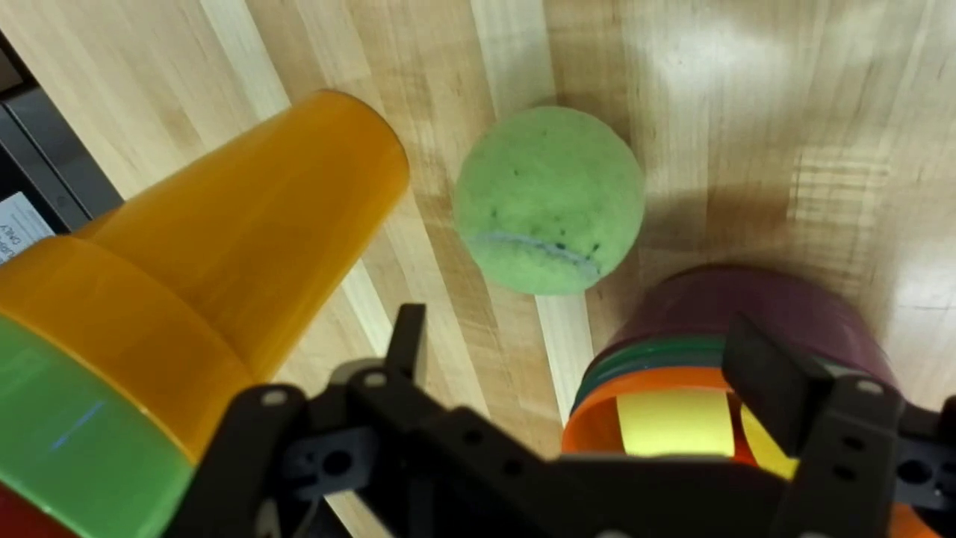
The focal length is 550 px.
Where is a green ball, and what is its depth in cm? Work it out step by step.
Location: (549, 189)
Endpoints: (454, 200), (643, 200)
Size in the image = 643 - 454 = 189 px
Physical size ≈ 6.0 cm
Distance from the camera = focal length · physical size / size in the image = 550 · 6.0 / 189 = 17.5 cm
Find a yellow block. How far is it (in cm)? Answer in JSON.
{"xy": [675, 421], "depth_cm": 18.8}
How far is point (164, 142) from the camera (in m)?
0.32
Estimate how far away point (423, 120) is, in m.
0.23
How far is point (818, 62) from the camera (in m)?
0.16
